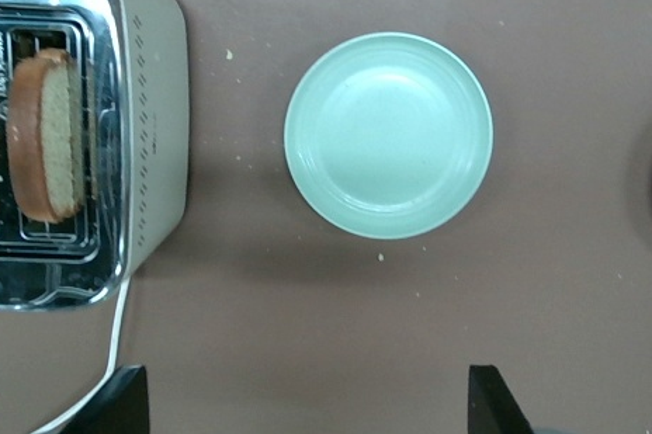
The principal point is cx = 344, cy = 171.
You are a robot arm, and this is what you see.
Query: Measured from the camera, what are the coordinates of the bread slice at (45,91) along x right, y down, z forward? Please use inches.
Result: (-6.9, -1.8, 12.4)
